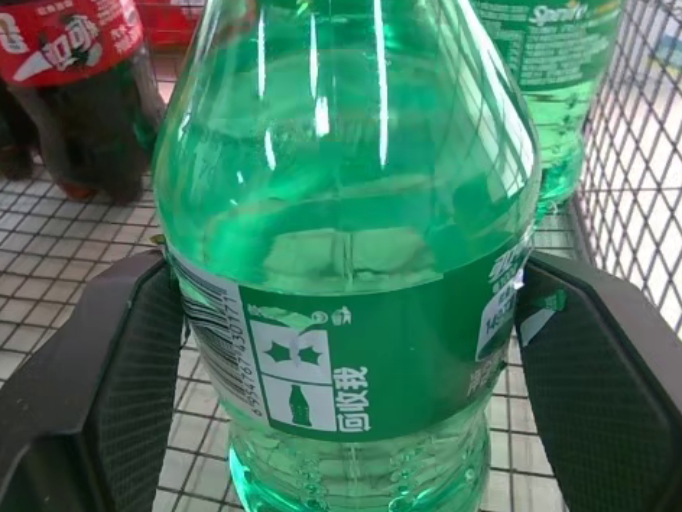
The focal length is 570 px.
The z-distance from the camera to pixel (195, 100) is 7.6 centimeters.
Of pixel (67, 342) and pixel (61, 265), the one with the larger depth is pixel (61, 265).
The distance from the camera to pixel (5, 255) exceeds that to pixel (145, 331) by 18.1 centimeters.
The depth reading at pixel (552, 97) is 20.3 centimeters.
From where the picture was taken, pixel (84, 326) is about 6.9 centimeters away.
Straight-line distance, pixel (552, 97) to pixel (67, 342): 18.5 centimeters.
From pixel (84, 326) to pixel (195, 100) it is 3.3 centimeters.
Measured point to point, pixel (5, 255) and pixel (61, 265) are 3.0 centimeters apart.
